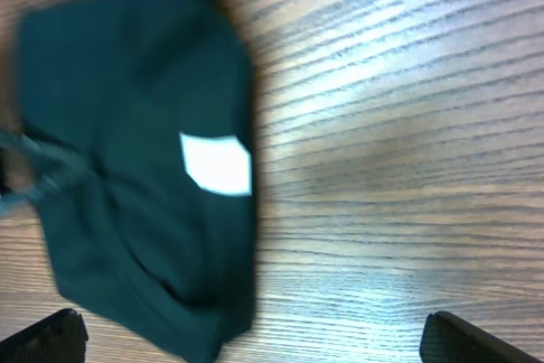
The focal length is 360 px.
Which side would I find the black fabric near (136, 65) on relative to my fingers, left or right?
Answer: left
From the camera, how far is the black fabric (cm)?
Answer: 24.9 cm
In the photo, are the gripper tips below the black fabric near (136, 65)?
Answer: yes
